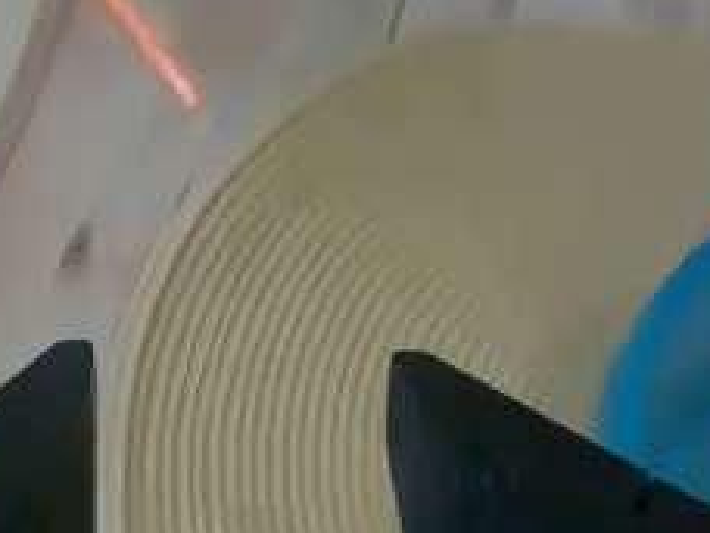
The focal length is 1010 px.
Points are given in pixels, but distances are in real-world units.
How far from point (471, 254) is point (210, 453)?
0.120 meters

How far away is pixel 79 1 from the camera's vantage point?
0.377 meters

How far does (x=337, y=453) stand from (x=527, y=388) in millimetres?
71

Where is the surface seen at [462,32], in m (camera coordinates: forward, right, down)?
(0.410, 0.041, -0.093)

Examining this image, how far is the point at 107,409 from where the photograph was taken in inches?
12.61

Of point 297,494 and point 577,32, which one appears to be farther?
point 577,32

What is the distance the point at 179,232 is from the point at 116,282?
0.028m

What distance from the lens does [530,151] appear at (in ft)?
1.303

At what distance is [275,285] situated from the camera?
1.150ft

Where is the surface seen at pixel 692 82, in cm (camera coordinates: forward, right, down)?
(42.8, 13.1, -7.4)

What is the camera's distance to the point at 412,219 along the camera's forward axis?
37.4 centimetres

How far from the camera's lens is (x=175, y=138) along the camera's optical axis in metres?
0.365

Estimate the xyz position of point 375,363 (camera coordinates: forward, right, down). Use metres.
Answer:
(0.350, 0.005, 0.032)

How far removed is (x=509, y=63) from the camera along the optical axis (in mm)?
410

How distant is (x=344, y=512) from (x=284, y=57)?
0.172 metres

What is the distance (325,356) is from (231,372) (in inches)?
1.28

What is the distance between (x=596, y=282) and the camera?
0.383 meters

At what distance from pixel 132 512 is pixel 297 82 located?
172mm

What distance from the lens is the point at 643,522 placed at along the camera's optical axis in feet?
0.243
